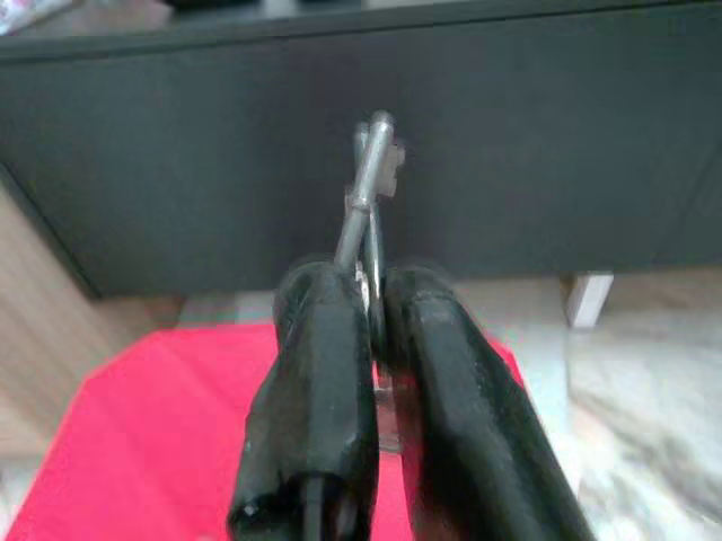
- From the camera's point of view, how much farther is the surface at (x=672, y=486) than the metal key @ (x=368, y=192)? Use cm.
- 49.4 centimeters
- I'd like the distance from the camera to the surface at (x=666, y=443). Use cm.
- 63.0 centimeters
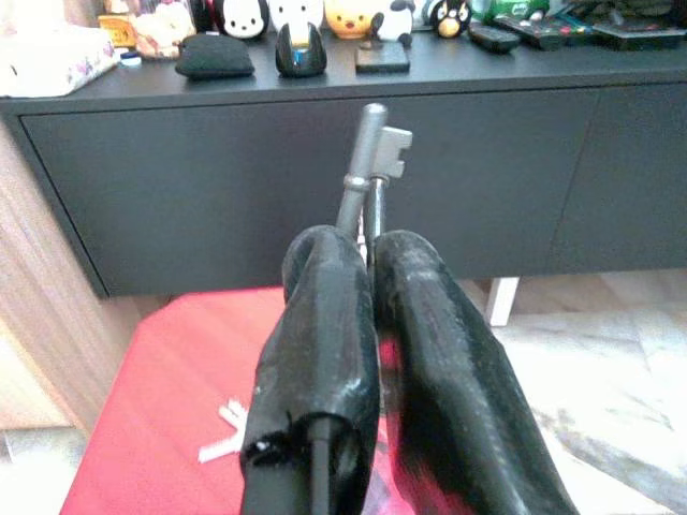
- From the camera's point of view, how much farther is the surface at (x=569, y=241) than the key @ (x=369, y=161)? Use cm.
- 53.4 centimeters
- I'd like the distance from the camera to the surface at (x=117, y=170). Use cm.
- 55.6 centimeters
